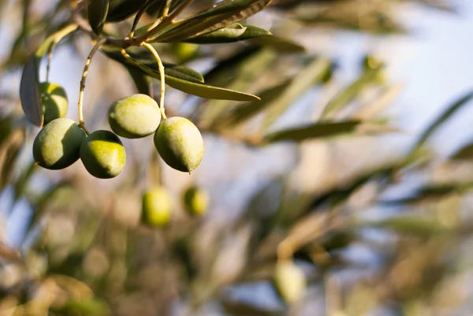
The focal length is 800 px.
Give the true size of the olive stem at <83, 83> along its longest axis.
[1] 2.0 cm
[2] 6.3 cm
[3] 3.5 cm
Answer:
[3]
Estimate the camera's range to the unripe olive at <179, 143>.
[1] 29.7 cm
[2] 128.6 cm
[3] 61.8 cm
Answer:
[1]
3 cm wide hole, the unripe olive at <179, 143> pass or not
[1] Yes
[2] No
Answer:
[1]
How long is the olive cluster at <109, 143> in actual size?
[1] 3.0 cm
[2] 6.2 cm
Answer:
[2]
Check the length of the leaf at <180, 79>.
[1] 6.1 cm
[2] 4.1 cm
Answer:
[1]
